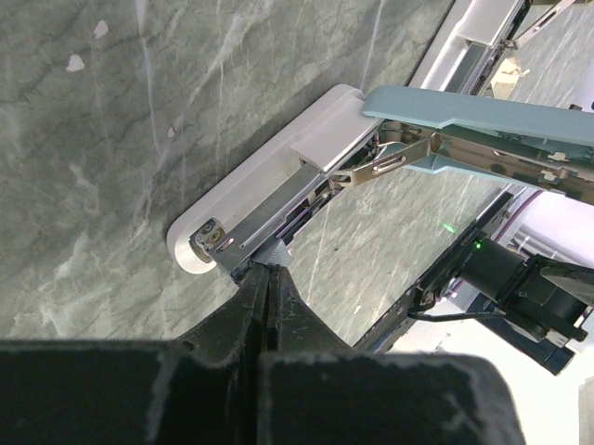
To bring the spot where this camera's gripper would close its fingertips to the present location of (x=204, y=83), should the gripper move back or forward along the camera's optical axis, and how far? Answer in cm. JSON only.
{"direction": "back", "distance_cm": 2.0}

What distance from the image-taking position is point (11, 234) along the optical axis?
4.35 inches

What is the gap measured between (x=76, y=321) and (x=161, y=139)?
7.4 centimetres

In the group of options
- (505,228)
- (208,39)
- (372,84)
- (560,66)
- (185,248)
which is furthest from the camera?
(505,228)

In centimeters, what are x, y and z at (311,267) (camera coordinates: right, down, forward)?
(0.9, 2.8, 25.2)

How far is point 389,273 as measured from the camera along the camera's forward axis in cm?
37.0

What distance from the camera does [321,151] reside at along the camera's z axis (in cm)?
15.7

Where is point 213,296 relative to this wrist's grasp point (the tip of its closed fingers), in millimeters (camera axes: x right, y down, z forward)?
(-32, 18, 45)

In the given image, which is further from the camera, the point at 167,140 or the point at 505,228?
the point at 505,228

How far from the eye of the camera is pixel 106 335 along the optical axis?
157 mm

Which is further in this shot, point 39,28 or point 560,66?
point 560,66

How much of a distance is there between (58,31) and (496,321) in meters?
0.946

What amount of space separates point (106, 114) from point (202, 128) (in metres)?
0.034

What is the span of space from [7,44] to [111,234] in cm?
6.4

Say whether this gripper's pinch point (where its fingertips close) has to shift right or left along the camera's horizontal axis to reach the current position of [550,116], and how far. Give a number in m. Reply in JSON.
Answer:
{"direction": "right", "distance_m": 0.097}

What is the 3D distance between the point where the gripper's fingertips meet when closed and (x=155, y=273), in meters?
0.049

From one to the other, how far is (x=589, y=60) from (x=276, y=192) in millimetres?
518

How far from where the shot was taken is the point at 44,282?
0.126m

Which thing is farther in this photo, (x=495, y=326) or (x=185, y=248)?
(x=495, y=326)

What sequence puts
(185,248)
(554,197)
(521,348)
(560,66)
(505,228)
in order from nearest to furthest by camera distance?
(185,248) < (560,66) < (505,228) < (554,197) < (521,348)

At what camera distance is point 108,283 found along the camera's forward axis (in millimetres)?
145

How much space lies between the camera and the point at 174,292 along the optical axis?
0.173m

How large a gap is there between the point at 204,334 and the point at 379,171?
0.102 m

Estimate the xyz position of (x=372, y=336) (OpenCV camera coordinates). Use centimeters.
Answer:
(8.4, 12.6, 44.6)

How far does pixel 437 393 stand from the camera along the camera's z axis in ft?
0.104

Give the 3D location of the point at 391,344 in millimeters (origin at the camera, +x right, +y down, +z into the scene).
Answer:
(121, 157, 517)

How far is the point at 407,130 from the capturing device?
16.2 cm
